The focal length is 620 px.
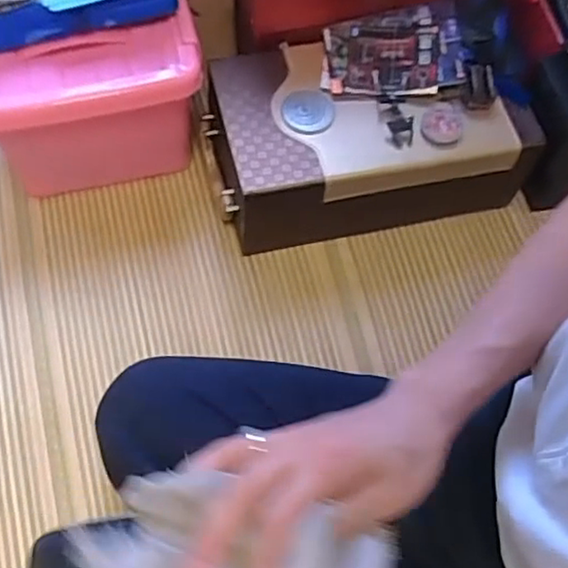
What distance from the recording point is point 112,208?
0.780 m

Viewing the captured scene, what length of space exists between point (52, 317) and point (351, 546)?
0.531 m

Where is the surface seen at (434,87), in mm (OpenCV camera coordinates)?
(165, -209, 752)

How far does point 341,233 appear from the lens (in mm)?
794

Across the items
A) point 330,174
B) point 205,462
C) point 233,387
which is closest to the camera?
point 205,462

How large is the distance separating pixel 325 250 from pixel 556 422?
46.5cm

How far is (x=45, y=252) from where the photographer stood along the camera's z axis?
74.5cm

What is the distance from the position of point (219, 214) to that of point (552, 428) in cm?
52.7

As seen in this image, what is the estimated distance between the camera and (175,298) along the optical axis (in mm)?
734

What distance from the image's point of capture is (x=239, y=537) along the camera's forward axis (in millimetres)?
281

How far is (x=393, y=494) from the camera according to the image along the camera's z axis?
0.307 m

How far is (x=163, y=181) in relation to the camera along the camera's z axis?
2.635 feet

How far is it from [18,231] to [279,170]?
32.4cm

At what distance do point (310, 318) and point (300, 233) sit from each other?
0.115 metres

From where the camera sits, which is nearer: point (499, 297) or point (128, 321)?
point (499, 297)

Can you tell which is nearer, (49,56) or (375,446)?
(375,446)

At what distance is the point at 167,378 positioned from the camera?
565 mm

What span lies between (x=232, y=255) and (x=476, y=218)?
32.0 cm

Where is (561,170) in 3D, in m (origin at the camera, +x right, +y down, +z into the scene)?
(0.326, -0.125, 0.785)

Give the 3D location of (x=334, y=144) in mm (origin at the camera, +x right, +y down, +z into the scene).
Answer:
(53, -144, 719)

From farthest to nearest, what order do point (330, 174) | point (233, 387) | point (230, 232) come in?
point (230, 232)
point (330, 174)
point (233, 387)

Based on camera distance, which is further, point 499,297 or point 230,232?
point 230,232

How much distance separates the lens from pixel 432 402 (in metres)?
0.348
